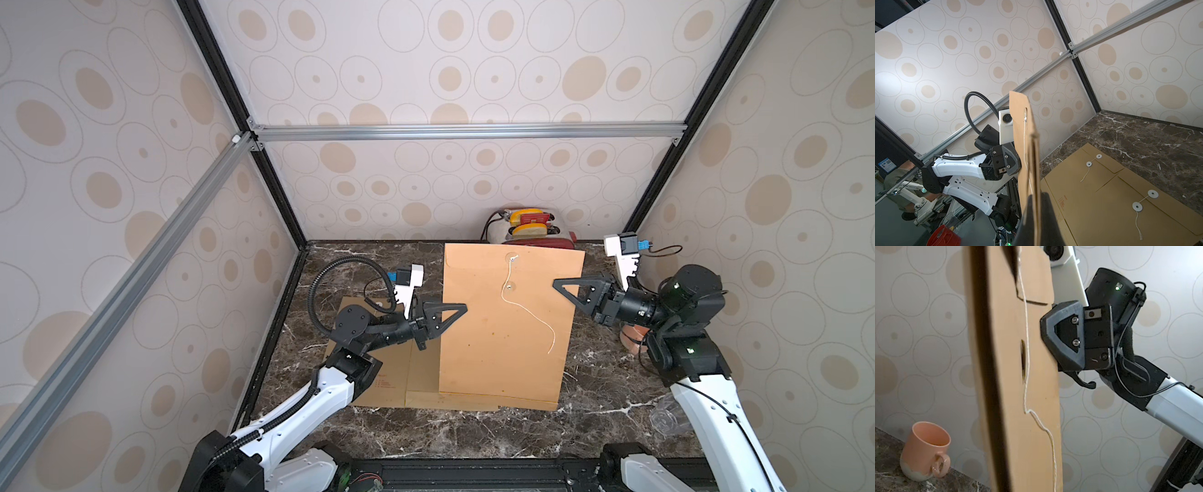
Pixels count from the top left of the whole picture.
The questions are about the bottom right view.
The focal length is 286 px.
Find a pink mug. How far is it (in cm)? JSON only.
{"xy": [925, 453], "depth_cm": 60.0}
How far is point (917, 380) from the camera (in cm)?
77.4
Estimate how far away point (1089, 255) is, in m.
0.696
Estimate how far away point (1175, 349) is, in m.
0.708
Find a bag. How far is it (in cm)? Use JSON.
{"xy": [999, 370], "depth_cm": 8.2}
